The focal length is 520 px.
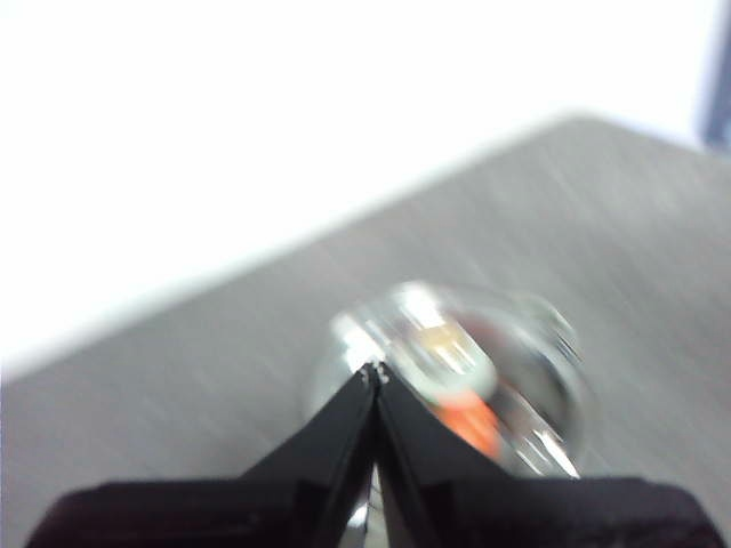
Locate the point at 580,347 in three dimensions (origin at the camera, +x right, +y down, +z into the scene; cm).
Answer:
(24.7, 8.7, 62.0)

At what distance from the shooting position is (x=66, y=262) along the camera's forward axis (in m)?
0.714

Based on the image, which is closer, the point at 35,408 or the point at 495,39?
the point at 35,408

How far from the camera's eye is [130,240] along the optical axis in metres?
0.757

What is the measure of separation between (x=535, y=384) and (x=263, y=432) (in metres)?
0.305

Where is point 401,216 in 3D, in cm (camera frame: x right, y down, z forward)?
(4.7, -9.9, 87.5)

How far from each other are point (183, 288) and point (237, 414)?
10.83 inches

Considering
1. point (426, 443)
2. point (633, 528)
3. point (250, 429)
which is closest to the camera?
point (633, 528)

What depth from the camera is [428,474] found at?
7.9 centimetres

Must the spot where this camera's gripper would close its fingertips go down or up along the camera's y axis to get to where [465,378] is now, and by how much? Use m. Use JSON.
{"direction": "down", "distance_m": 0.059}

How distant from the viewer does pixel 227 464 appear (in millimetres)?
563

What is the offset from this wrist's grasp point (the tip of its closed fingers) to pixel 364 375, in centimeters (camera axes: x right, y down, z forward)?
(-0.2, -0.3, -1.2)

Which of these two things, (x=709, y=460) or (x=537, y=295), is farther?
(x=537, y=295)

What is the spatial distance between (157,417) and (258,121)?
1.450ft

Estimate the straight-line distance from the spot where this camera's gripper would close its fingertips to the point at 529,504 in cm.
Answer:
8.1

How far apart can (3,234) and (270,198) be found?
14.62 inches

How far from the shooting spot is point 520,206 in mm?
852

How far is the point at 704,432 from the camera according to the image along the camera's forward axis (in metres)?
0.517

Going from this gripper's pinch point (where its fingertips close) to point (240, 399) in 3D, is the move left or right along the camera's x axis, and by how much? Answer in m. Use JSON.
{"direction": "left", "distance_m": 0.161}

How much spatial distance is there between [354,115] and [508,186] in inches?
11.47

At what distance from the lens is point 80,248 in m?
0.717

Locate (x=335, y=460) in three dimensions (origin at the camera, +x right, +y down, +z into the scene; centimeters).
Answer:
(-0.6, 3.0, 8.3)

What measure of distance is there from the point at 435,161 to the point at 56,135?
62.1cm

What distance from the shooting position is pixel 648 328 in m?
0.627

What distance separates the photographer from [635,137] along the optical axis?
963mm

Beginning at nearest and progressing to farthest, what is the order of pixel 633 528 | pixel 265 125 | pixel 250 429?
pixel 633 528 → pixel 250 429 → pixel 265 125

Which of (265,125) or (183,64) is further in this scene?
(265,125)
